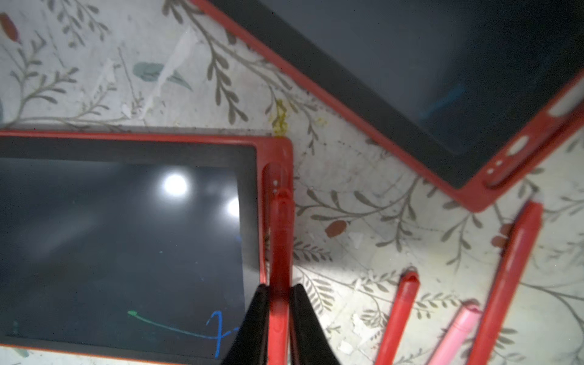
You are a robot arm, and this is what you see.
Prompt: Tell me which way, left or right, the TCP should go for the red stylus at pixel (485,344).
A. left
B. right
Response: B

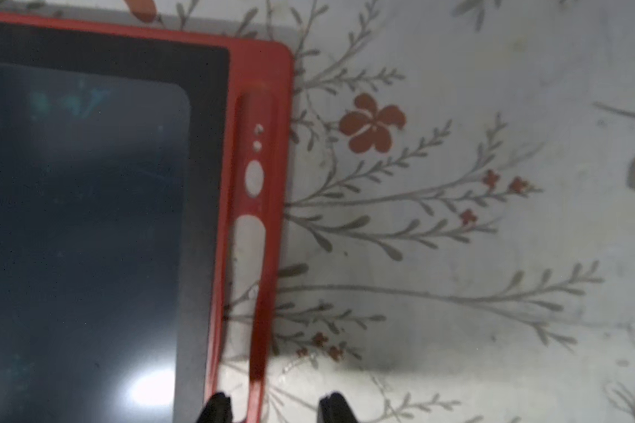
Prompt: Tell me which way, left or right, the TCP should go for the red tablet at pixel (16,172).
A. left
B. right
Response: A

